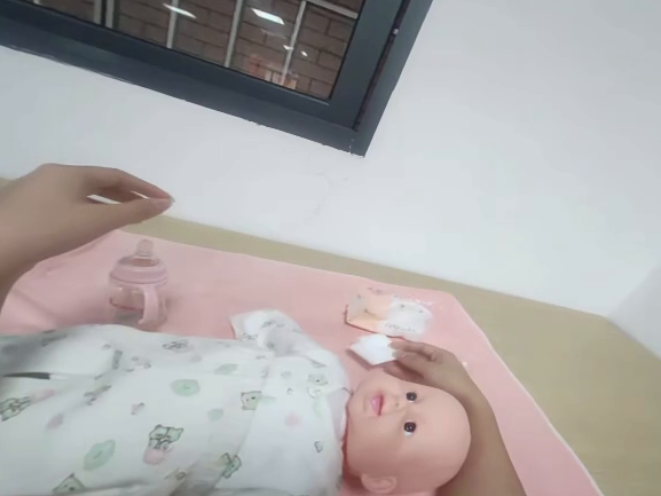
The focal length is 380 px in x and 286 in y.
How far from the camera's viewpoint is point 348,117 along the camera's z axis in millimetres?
743

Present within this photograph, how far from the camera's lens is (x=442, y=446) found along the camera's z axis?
259 mm

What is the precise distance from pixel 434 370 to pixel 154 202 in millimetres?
340

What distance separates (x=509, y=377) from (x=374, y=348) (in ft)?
0.73

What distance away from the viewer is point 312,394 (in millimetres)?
281

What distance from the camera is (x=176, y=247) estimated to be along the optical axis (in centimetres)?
71.0

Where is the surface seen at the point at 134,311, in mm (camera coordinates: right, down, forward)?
(-204, 93, 436)

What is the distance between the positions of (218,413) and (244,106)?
692 mm

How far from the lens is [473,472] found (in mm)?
277

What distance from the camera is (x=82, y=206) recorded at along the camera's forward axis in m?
0.27

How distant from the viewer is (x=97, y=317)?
0.45 meters

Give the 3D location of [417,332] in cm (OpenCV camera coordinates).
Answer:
(12.9, 16.8, 53.1)

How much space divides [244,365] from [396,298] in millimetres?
322

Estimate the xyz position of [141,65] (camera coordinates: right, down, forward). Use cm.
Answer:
(-30.6, -40.5, 74.1)

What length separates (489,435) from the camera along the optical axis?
0.31m

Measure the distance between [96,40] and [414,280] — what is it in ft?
2.63

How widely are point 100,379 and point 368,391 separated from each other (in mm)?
192

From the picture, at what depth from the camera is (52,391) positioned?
0.918 feet
